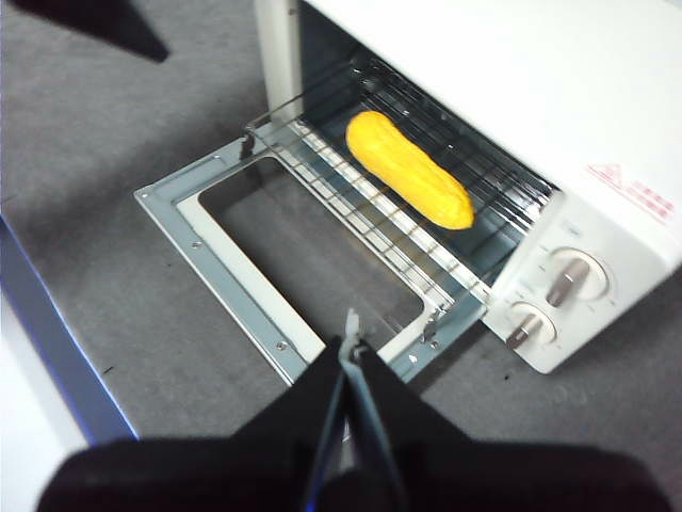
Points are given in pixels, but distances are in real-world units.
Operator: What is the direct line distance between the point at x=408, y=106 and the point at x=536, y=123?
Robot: 25.8 cm
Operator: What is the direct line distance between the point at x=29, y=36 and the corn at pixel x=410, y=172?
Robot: 54.4 cm
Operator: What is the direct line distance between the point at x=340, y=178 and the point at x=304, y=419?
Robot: 40.4 cm
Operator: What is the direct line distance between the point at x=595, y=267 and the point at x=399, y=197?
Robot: 19.8 cm
